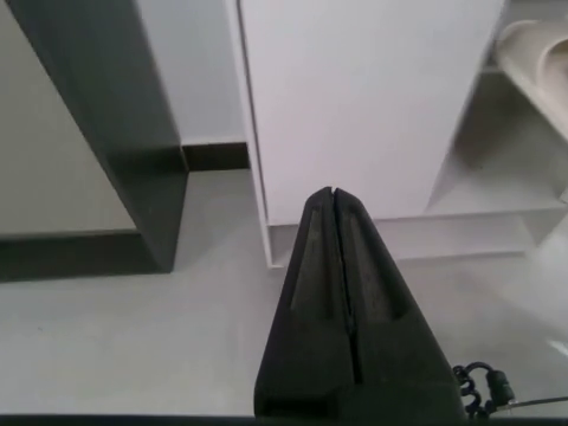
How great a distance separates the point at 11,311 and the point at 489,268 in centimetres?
79.4

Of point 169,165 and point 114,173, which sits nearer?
point 114,173

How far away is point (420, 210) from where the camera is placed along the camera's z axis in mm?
542

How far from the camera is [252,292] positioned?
2.086 feet

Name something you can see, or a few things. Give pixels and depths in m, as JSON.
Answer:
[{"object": "floor", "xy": [102, 343], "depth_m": 0.601}]

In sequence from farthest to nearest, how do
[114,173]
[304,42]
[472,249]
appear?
[472,249] > [114,173] > [304,42]

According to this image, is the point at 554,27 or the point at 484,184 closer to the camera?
the point at 554,27

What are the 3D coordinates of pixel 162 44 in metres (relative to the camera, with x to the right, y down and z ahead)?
(-0.190, -0.265, 0.619)

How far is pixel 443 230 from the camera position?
2.130 feet

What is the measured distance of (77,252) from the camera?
68.2 centimetres

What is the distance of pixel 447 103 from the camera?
1.311 ft

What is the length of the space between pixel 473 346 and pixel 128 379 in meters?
0.515

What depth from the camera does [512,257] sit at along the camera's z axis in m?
0.648

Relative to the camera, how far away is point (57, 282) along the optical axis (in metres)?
0.667

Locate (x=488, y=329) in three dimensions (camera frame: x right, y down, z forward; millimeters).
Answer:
(318, 181, 580)

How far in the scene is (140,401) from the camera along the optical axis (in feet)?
1.797

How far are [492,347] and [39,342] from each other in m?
0.694

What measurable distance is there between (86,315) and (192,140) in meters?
0.361
